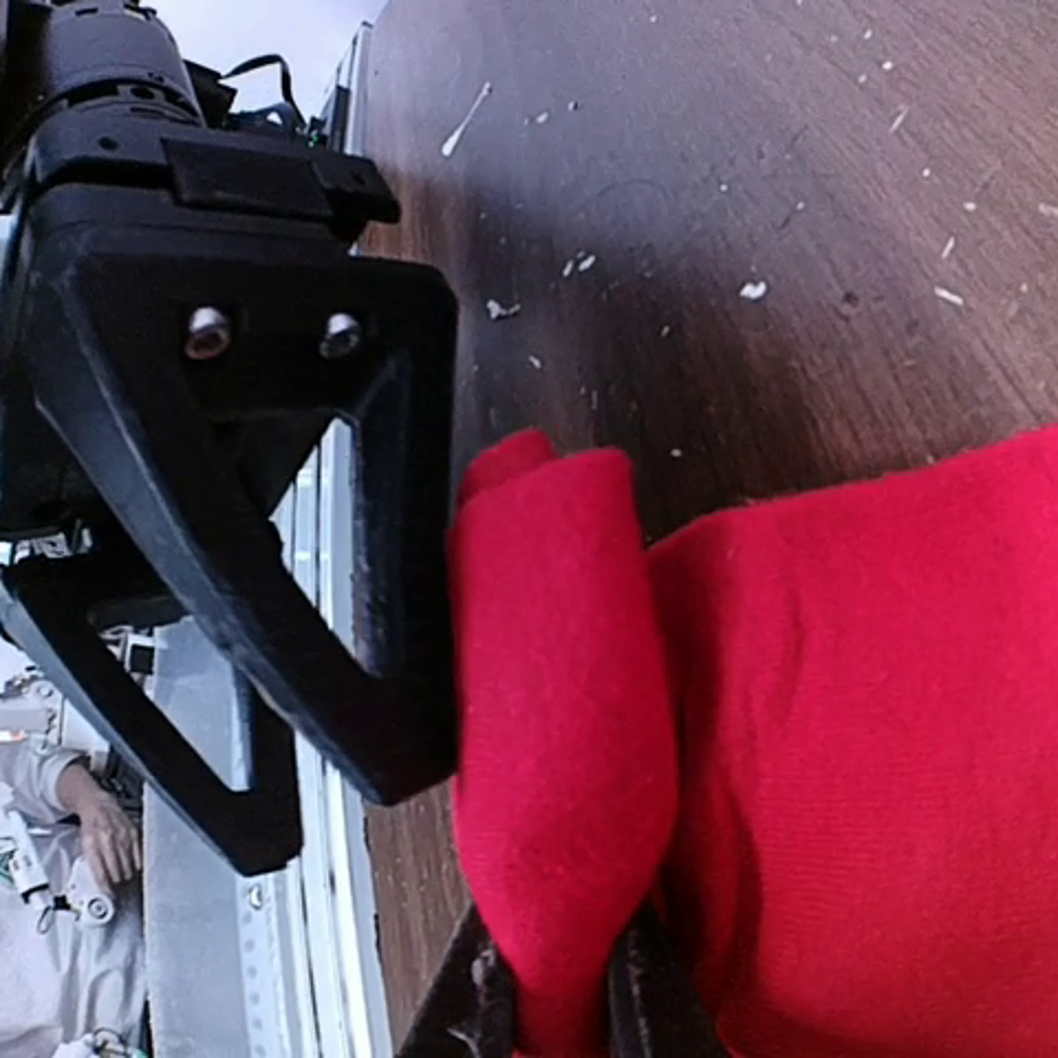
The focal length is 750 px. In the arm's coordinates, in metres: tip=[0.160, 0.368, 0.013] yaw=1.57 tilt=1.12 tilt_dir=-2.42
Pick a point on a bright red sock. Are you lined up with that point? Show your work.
Bright red sock: at (955, 684)
Going straight down, the gripper lands at: (590, 921)
Error right in the picture ≈ 0.052 m
Error up in the picture ≈ 0.027 m
Picture right, in the arm's axes = (cos(yaw), sin(yaw)) = (cos(1.57), sin(1.57)) = (0.001, 1.000)
Picture up, in the arm's axes = (-sin(yaw), cos(yaw)) = (-1.000, 0.001)
Move = error right * picture right + error up * picture up = 0.052 * (0.001, 1.000) + 0.027 * (-1.000, 0.001) = (-0.027, 0.052) m
New position = tip + move = (0.160, 0.368) + (-0.027, 0.052) = (0.133, 0.420) m
Length of the move = sqrt((-0.027)^2 + 0.052^2) = 0.059 m
Lined up (within 0.02 m)? 0.059 >= 0.02, so no
